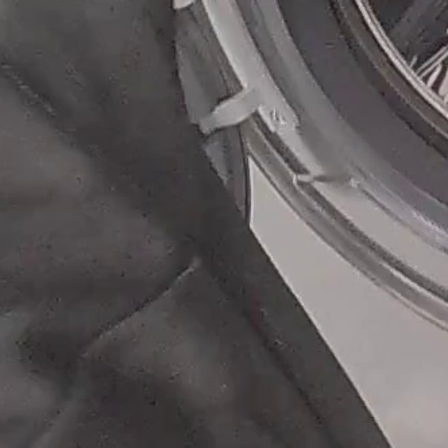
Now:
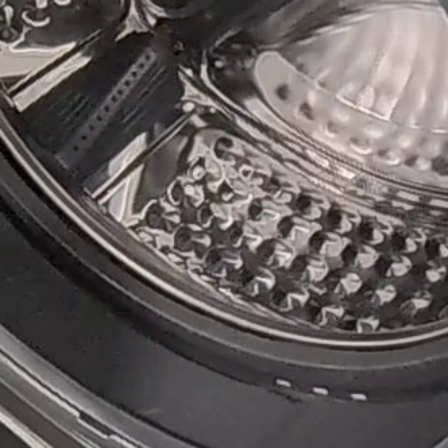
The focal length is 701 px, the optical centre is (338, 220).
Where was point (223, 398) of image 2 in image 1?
out of view
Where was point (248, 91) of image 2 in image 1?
out of view
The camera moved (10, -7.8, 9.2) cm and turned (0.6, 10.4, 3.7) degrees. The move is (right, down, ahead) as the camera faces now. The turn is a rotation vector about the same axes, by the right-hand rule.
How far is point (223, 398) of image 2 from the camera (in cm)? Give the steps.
Same point in image 1: out of view, so can't triangulate
Depth by eye ≈ 30.9 cm
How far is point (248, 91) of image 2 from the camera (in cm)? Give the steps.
Same point in image 1: out of view, so can't triangulate
Depth by eye ≈ 54.3 cm
